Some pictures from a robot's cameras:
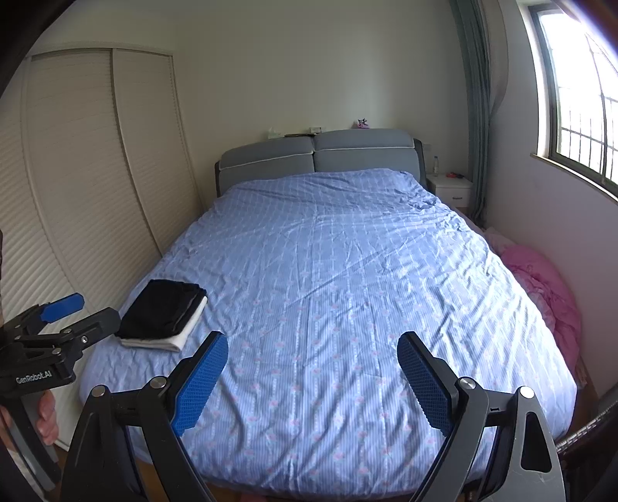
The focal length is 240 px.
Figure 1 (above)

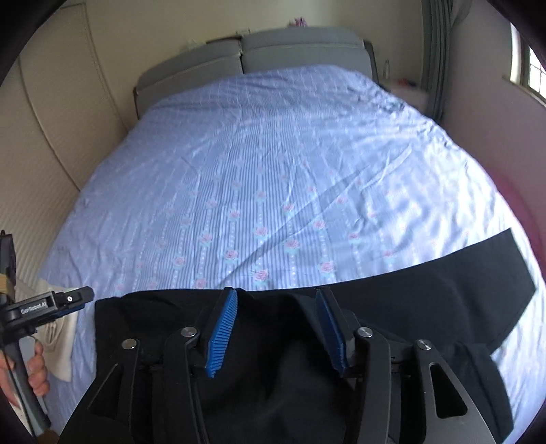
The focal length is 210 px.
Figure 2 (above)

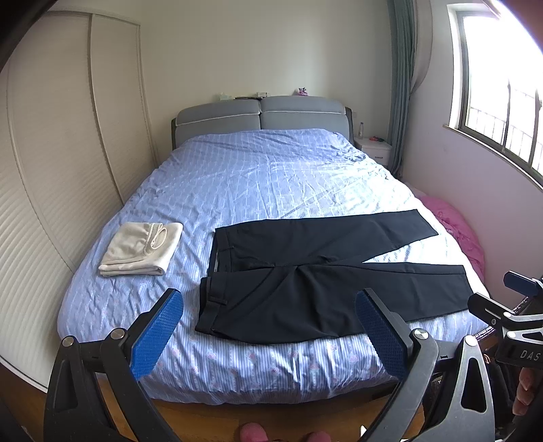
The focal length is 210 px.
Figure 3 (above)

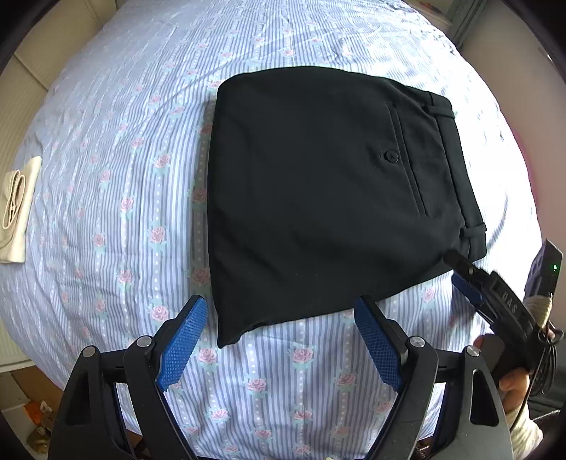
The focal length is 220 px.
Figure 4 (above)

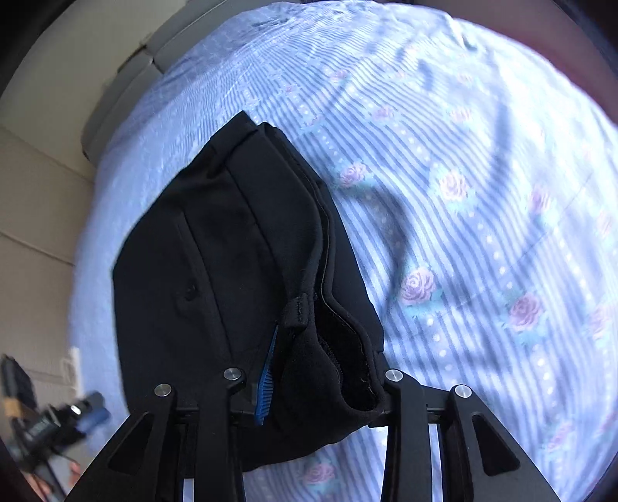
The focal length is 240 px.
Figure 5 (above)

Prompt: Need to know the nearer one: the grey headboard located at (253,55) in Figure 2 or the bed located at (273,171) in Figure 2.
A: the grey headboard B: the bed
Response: B

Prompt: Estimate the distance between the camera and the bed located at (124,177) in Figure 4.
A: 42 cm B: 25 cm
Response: B

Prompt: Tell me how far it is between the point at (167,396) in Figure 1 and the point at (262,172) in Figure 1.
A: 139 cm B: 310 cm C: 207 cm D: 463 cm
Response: C

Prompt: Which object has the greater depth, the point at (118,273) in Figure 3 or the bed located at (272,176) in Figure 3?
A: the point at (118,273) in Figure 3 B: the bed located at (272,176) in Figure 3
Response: B

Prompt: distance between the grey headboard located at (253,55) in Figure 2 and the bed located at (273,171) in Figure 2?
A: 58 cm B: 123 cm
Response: B

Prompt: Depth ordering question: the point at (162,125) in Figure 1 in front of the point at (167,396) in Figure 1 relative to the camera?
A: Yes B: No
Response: B

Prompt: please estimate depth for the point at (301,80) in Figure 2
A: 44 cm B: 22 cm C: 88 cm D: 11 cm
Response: C

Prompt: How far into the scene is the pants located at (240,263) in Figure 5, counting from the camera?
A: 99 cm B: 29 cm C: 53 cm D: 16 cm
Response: D

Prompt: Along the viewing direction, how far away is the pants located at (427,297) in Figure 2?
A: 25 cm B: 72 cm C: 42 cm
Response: A

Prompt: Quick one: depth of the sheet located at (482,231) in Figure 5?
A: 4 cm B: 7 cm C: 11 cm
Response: C

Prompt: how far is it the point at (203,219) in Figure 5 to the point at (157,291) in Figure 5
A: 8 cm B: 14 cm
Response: A

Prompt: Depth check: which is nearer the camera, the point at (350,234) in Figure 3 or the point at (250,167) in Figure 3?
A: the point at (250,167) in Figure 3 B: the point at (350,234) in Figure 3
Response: B

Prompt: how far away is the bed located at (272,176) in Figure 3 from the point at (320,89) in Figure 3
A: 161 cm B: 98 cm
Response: A

